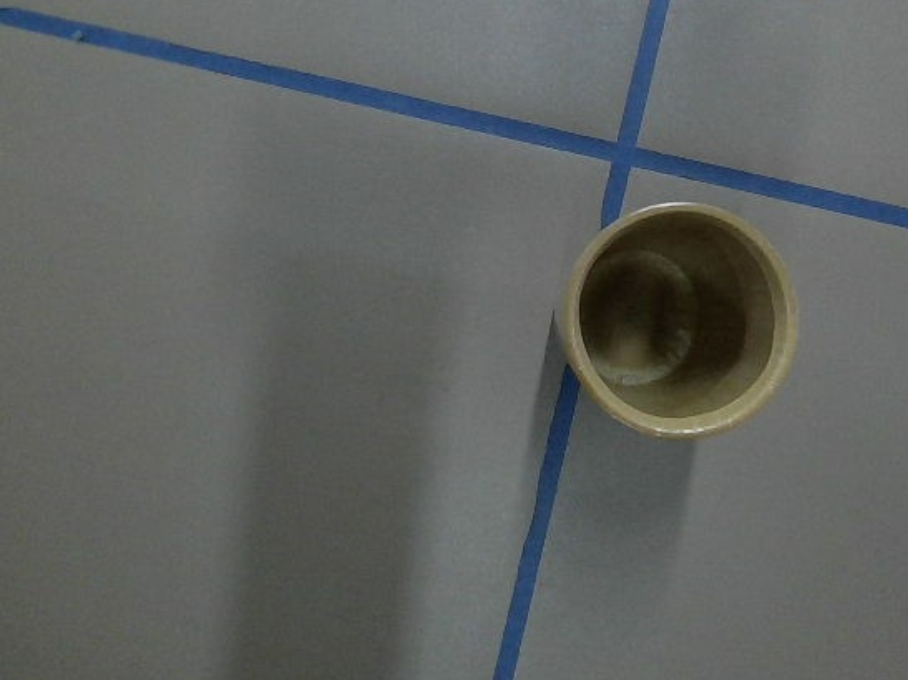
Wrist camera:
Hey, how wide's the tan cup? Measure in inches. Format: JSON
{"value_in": 3.7}
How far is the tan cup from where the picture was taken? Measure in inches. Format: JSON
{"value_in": 15.2}
